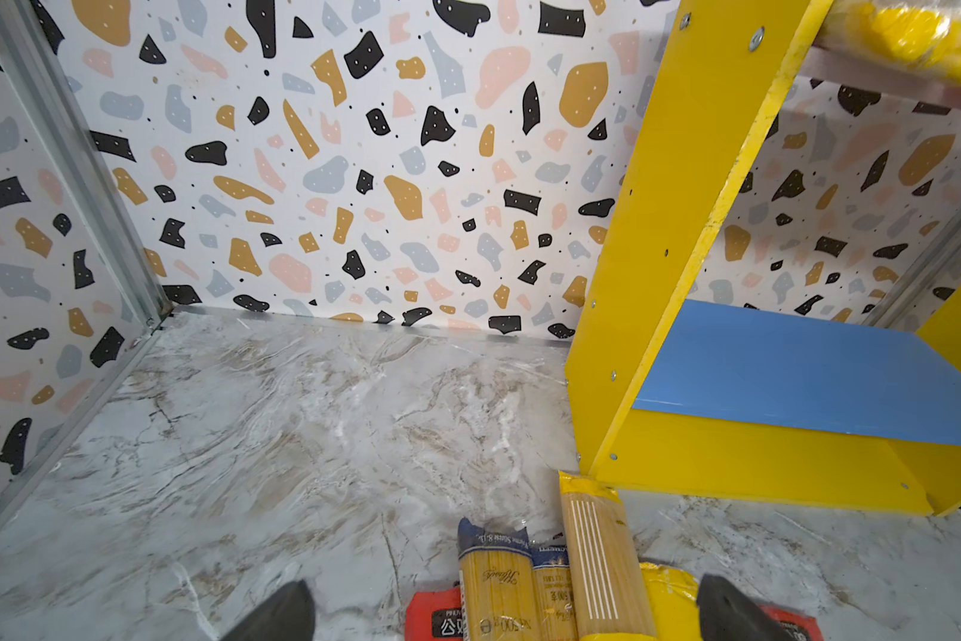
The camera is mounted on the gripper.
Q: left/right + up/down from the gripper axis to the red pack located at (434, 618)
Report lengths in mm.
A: You'd move 59 mm to the left and 230 mm down.
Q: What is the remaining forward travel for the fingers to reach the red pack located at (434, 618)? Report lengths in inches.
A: 6.2 in along the approach axis.
